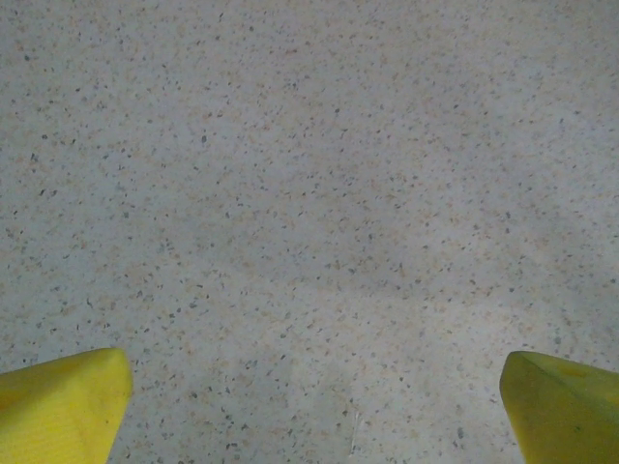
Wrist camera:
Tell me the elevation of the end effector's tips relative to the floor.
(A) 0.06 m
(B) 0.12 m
(B) 0.12 m

